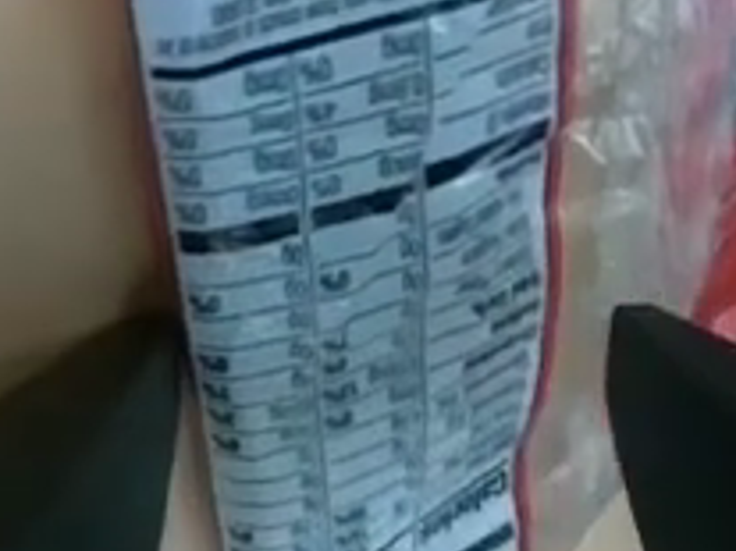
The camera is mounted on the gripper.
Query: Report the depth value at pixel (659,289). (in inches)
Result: About 6.4 in.
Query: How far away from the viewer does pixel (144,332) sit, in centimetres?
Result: Close to 9.8 cm.
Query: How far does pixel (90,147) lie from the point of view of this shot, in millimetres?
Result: It's 85 mm away.
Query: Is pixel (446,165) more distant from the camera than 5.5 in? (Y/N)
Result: N
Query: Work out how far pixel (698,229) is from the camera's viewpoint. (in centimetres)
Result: 16.1 cm, roughly.
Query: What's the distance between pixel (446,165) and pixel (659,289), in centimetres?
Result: Around 6.7 cm, point to point.
